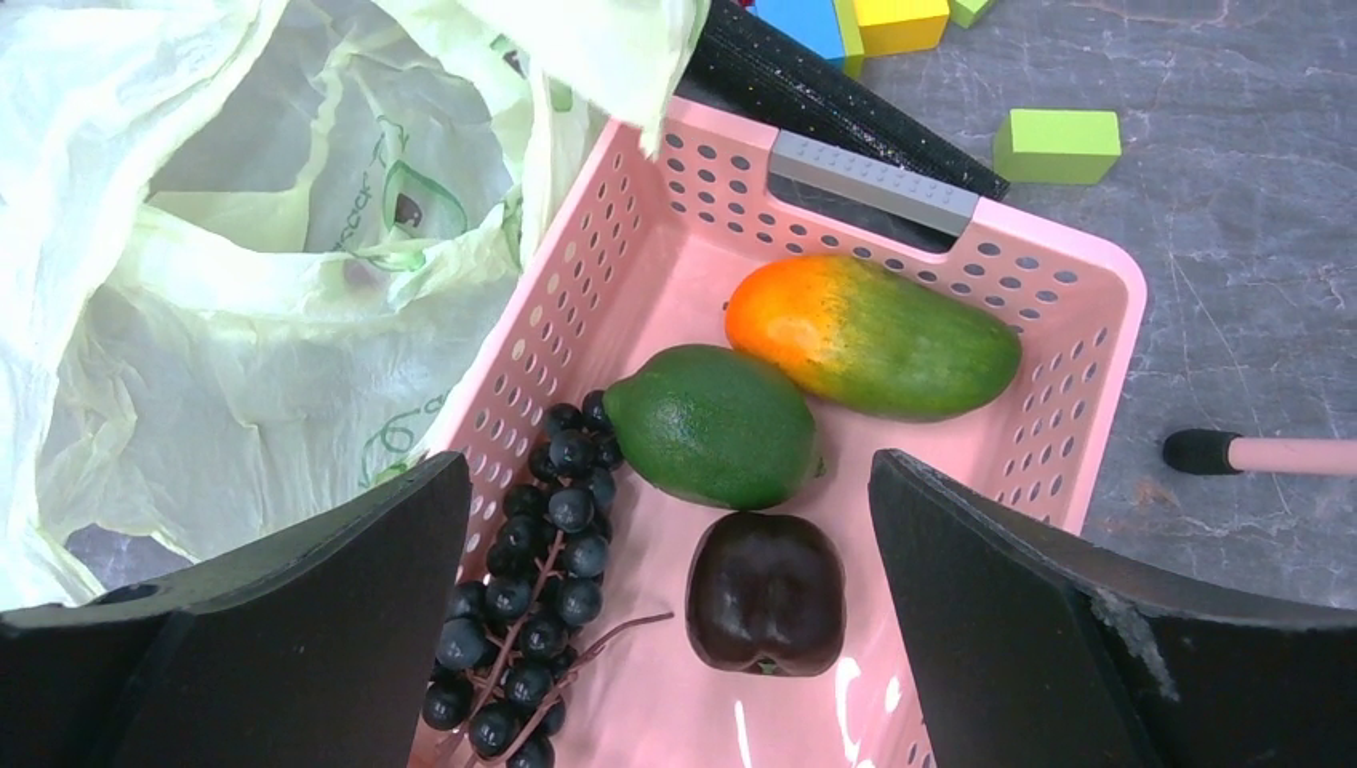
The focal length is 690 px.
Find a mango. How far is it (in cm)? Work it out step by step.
Location: (872, 336)
Endpoints: (742, 283), (996, 396)
Size in pixels = sqrt((996 - 742)**2 + (396 - 283)**2) = 278 px
True size ~ 11.3 cm
Depth = focal length * true size / size in pixels = 690 * 11.3 / 278 = 28.0 cm
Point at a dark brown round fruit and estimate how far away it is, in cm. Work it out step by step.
Location: (765, 592)
Endpoints: (765, 514), (765, 674)
Size in pixels = 674 - 514 = 160 px
True size ~ 5.9 cm
Depth = focal length * true size / size in pixels = 690 * 5.9 / 160 = 25.4 cm
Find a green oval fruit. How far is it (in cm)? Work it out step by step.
Location: (712, 424)
Endpoints: (665, 350), (766, 507)
Size in pixels = sqrt((766 - 665)**2 + (507 - 350)**2) = 187 px
True size ~ 7.3 cm
Depth = focal length * true size / size in pixels = 690 * 7.3 / 187 = 26.9 cm
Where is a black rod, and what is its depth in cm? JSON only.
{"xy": [848, 104], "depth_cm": 32.2}
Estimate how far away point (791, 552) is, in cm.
25.3
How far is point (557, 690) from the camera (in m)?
0.255
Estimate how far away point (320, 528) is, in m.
0.098
